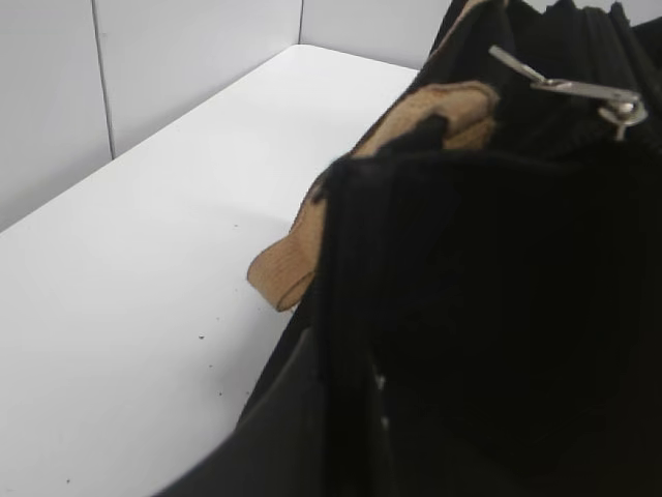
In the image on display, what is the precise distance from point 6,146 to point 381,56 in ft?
2.490

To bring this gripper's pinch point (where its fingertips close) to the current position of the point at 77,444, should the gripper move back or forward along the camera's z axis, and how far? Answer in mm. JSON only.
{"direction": "forward", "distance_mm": 203}

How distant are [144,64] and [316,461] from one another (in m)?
0.656

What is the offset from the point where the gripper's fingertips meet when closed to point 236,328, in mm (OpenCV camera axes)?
(-83, 46, 299)

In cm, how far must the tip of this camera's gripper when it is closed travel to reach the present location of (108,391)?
29.4

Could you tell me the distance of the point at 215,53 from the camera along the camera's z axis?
2.547 ft

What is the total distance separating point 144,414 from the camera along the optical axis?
1.138 feet

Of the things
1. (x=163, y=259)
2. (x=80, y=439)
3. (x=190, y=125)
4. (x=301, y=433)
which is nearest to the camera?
(x=301, y=433)

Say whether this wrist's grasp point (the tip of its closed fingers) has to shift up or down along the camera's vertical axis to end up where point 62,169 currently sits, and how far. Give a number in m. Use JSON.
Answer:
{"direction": "up", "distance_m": 0.103}

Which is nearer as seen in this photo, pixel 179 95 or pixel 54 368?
pixel 54 368

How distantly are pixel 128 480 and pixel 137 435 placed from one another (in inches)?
1.18

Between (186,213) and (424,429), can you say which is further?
(186,213)

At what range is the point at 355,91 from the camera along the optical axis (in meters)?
0.881

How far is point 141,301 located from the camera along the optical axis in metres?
0.423

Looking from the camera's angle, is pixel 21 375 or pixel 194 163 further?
pixel 194 163

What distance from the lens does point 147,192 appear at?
549 mm

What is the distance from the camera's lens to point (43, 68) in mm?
496

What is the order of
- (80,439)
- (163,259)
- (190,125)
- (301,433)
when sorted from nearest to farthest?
(301,433)
(80,439)
(163,259)
(190,125)

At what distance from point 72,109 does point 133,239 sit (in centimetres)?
17.7

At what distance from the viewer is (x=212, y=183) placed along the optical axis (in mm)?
582

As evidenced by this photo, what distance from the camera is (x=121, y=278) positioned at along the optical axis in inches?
17.37

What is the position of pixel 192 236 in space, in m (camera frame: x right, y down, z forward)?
(-0.139, 0.002, 0.501)

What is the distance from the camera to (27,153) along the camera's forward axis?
509mm

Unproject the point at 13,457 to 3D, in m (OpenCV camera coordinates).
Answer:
(-0.194, 0.135, 0.309)

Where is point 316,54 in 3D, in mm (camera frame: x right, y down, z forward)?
(-36, -351, 997)

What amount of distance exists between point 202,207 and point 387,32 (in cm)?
66.0
